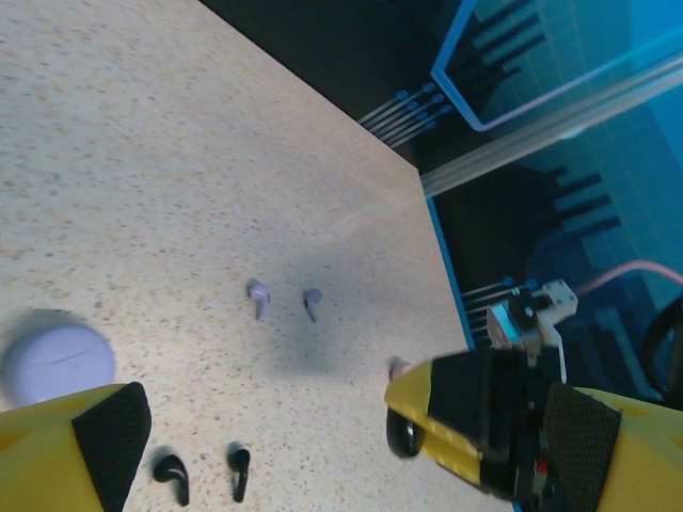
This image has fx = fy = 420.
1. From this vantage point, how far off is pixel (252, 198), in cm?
40.3
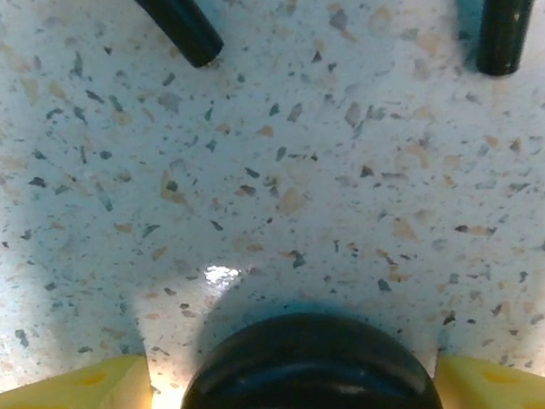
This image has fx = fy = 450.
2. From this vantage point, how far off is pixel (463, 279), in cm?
8.1
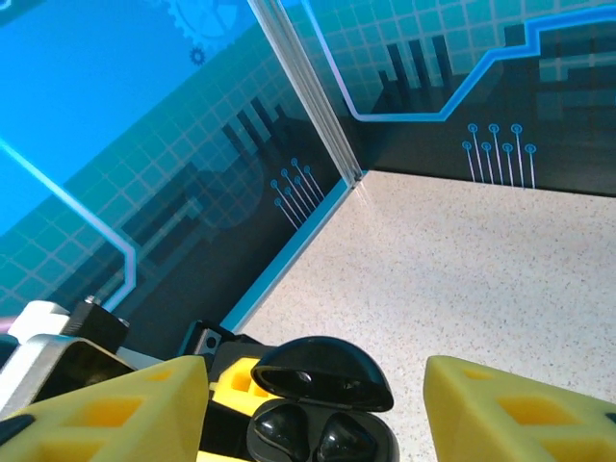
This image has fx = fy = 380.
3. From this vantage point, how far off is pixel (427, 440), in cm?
48.1
